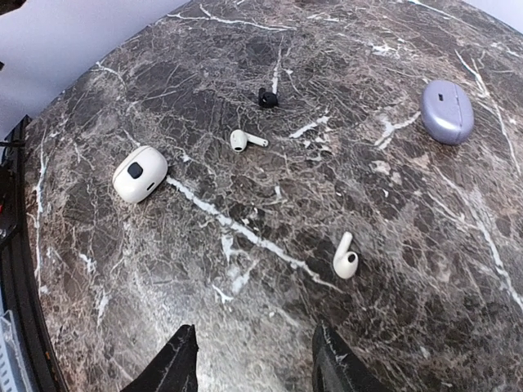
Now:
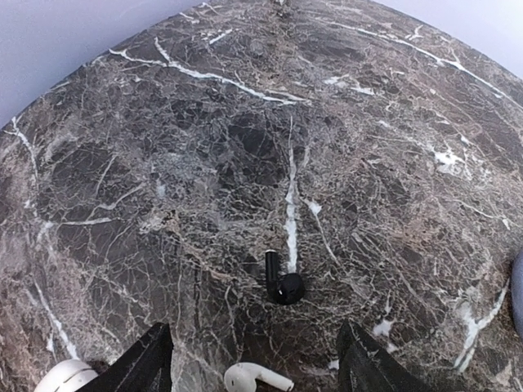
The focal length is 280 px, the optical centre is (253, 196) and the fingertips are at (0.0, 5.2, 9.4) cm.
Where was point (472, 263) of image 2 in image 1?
[391, 95]
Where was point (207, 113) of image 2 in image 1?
[234, 39]
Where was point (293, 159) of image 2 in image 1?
[280, 53]
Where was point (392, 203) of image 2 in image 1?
[336, 68]
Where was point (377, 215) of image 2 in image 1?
[325, 73]
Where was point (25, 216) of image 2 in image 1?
[117, 103]
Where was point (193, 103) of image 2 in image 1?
[226, 35]
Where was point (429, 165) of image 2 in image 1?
[367, 51]
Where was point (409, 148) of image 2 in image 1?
[354, 44]
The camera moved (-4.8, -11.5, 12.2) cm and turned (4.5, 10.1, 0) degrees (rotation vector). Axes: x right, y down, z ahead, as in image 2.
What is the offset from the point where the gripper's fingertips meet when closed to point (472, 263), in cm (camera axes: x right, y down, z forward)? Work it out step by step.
In image 1: (391, 95)
Lens distortion: too large to triangulate
Depth ≈ 13.1 cm
Right of the camera ≈ 13.3 cm
Down from the camera ≈ 4.0 cm
Offset = (right, down, depth) - fingertips = (13.3, 4.0, 13.1) - (0.0, 5.2, 9.4) = (13.3, -1.2, 3.7) cm
Is that point where the fingertips would close? no
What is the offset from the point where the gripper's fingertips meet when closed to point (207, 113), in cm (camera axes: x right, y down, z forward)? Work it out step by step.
In image 1: (234, 39)
Lens distortion: too large to triangulate
Depth ≈ 21.3 cm
Right of the camera ≈ -3.7 cm
Down from the camera ≈ -6.6 cm
Offset = (right, down, depth) - fingertips = (-3.7, -6.6, 21.3) - (0.0, 5.2, 9.4) = (-3.7, -11.8, 11.9) cm
Is that point where the fingertips would close? no
